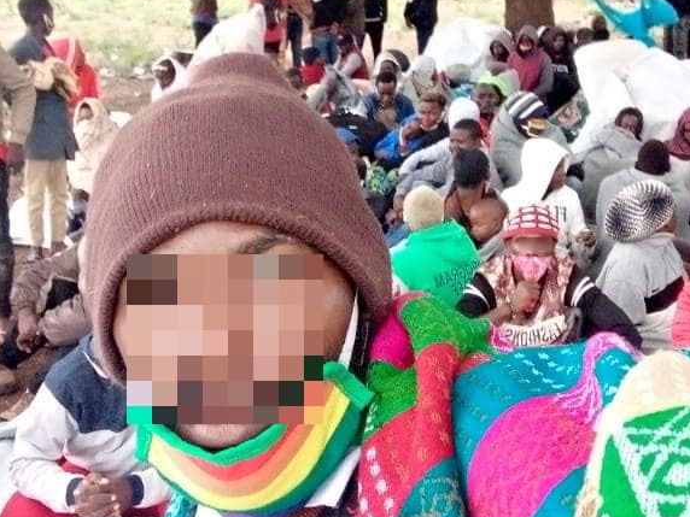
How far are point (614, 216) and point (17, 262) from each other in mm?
3793

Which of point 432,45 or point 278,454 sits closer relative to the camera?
point 278,454

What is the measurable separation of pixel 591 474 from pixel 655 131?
6455 millimetres

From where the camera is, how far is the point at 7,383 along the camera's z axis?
468 cm

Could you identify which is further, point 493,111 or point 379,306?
point 493,111

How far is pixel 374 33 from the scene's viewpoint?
12265mm

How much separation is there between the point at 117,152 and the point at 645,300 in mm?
3612

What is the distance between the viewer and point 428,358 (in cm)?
89

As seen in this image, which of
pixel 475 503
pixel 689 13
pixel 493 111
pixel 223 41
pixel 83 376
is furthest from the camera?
pixel 689 13

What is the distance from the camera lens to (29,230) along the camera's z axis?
6174 mm

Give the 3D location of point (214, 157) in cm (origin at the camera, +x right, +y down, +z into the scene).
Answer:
(-12, -9, 88)

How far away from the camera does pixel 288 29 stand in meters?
11.1

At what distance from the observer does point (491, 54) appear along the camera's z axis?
8805 millimetres

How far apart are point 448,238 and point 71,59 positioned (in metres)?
3.09

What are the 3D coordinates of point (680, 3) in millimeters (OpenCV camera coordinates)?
(3845, -2929, 11181)

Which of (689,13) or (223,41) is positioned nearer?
(223,41)

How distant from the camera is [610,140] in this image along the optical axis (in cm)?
584

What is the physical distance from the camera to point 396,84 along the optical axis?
7.91 meters

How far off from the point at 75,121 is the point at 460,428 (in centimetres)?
538

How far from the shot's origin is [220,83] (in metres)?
0.99

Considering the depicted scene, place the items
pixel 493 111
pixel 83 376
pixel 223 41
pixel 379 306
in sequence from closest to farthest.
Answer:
1. pixel 379 306
2. pixel 83 376
3. pixel 223 41
4. pixel 493 111

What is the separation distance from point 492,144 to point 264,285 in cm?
539

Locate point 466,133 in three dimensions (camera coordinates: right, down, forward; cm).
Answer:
(71, -73, 571)
